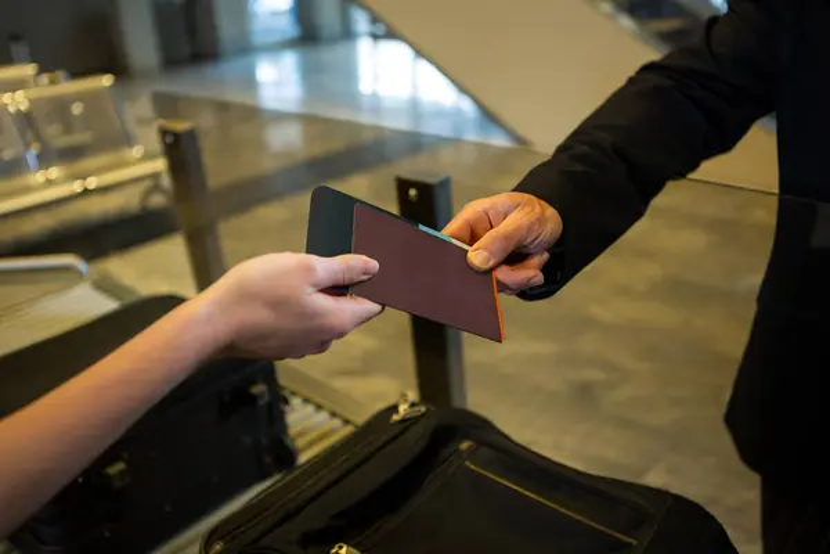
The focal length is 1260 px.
The z-distance from the camera to the passport cover seen at (425, 274) is 923 mm.
The z-distance from the camera to the black post seen at (426, 333) is 1414 mm.
The z-distance from the camera to point (815, 132) is 1005 mm.
The z-distance from the camera to the zipper seen at (549, 503) is 1043 mm.
The z-distance from the camera to point (302, 287) is 875 mm.
The z-distance from the camera to point (332, 251) is 906 mm.
Along the camera's viewing axis, point (609, 337) is 1608 mm out.
